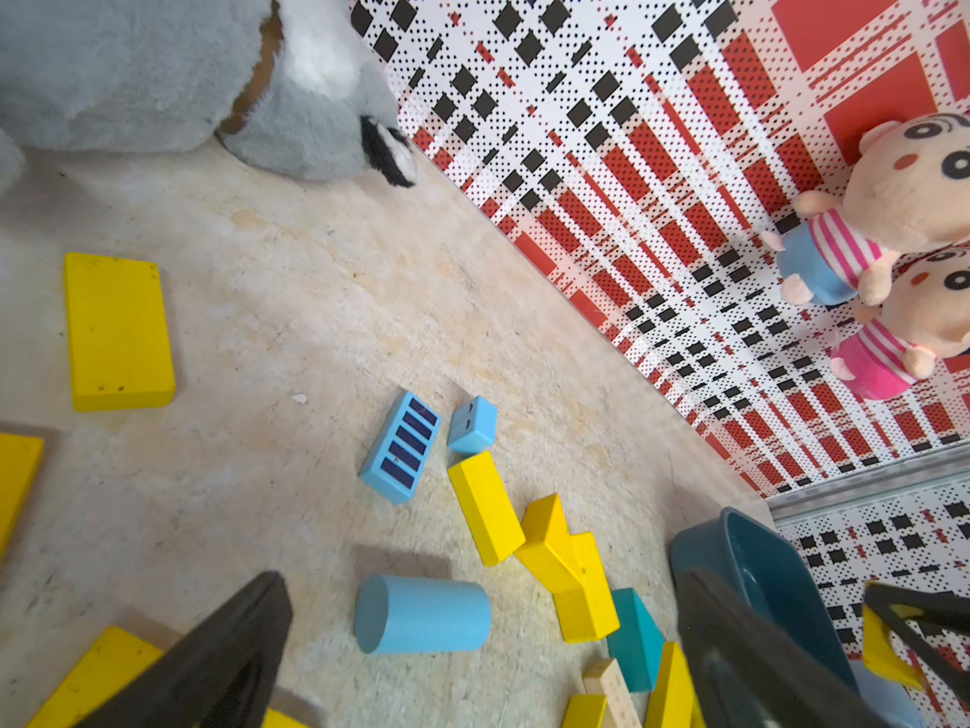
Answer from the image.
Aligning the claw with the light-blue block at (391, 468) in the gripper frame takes 48 mm left and 62 mm down.
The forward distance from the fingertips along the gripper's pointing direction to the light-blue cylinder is 51 mm.
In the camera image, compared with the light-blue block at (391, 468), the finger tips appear lower.
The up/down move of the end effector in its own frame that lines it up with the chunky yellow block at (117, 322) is 26 mm up.
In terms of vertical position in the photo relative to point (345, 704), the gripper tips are further up.
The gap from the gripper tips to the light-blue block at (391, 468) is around 137 mm.
